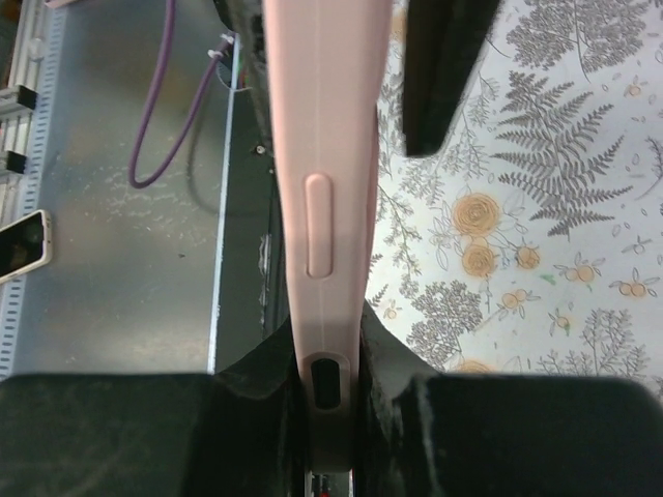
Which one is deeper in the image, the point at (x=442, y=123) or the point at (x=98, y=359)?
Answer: The point at (x=98, y=359).
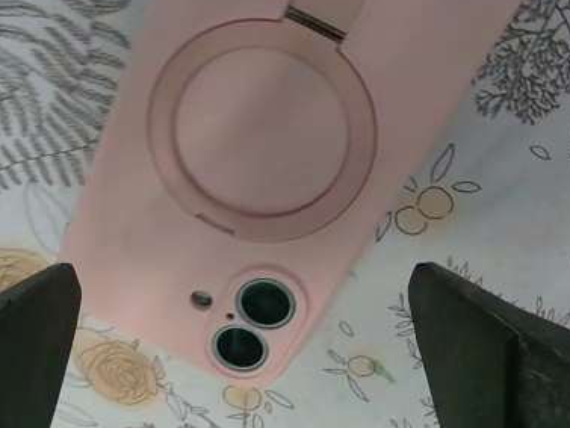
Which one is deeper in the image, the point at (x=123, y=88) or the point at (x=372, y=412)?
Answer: The point at (x=372, y=412).
